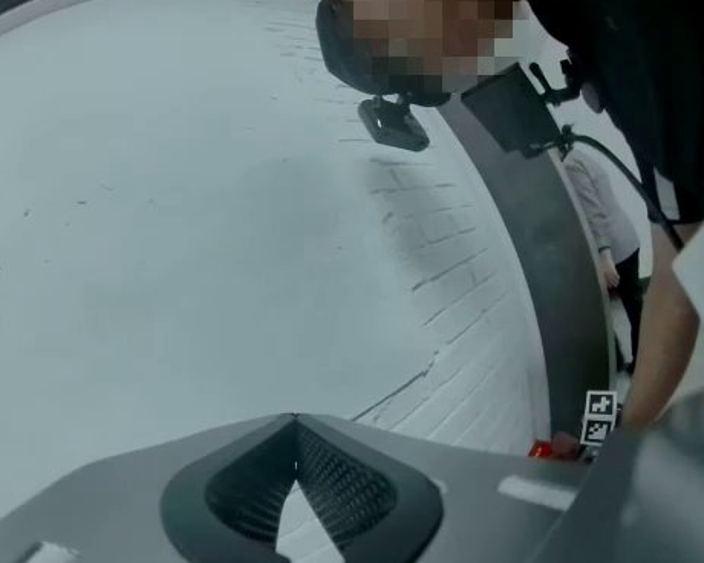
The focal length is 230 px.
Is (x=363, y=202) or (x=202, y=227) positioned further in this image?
(x=363, y=202)

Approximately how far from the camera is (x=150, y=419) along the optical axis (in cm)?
16.2

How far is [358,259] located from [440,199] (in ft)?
1.037

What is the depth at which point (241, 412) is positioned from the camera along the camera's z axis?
219mm

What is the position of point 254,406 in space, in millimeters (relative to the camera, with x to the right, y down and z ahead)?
(-110, 147, 229)

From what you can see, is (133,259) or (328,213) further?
(328,213)

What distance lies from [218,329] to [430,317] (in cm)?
35.3

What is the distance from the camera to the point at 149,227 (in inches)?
8.44

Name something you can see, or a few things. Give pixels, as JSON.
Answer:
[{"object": "red box", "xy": [545, 447]}]

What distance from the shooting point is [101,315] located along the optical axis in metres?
0.161

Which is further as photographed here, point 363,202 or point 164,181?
point 363,202

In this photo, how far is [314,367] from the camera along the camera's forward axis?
282 mm

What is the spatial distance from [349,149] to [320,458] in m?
0.486

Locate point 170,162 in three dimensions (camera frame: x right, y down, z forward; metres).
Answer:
(-0.243, -0.177, 0.247)

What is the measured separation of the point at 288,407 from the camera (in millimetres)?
250

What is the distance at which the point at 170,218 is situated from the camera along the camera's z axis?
23.2cm

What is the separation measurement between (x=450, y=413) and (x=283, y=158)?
0.540 m

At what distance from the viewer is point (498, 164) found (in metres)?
0.638
